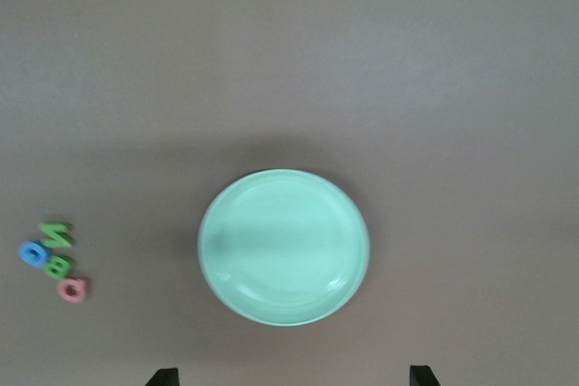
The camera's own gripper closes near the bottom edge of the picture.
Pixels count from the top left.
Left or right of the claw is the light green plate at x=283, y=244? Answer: left
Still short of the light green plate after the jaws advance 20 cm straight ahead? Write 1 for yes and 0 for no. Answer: 1
